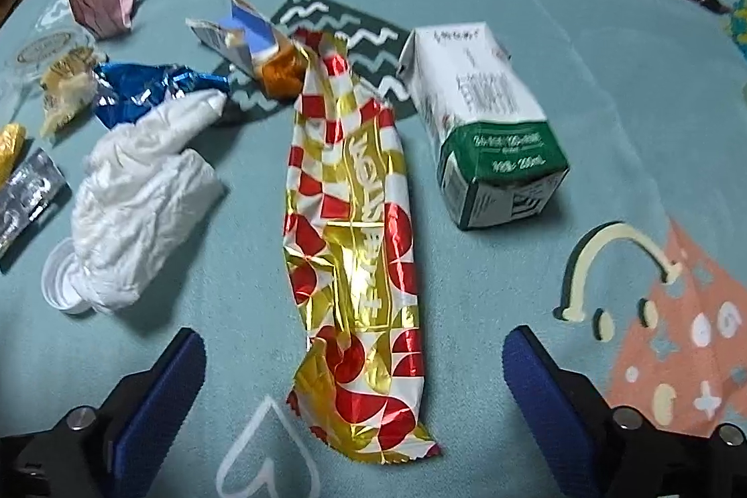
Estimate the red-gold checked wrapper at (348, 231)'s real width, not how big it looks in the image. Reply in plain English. roughly 52 mm
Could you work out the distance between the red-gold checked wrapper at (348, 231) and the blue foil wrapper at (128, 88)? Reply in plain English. Close to 160 mm.
